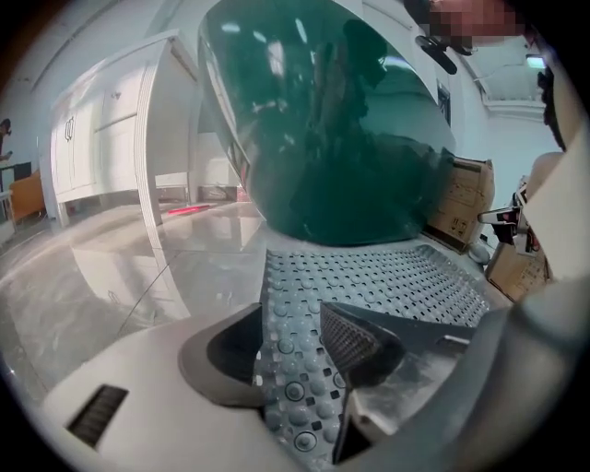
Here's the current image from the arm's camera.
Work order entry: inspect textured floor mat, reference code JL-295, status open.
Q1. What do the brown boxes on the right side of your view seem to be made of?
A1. Cardboard

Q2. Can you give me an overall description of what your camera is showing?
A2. A large, glossy dark green object stands on a grey mat covered in raised bumps, with the two dark-tipped jaws of a gripper in front. A white cabinet stands on a shiny tiled floor to the left, and cardboard boxes and other clutter are on the right. A person is partly visible at the upper right.

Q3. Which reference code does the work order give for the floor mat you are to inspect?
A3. The reference code for the floor mat is JL-295.

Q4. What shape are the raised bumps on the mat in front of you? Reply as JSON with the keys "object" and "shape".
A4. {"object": "bumps on the mat", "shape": "round"}

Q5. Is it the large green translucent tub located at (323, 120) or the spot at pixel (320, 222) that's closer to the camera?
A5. the large green translucent tub located at (323, 120)

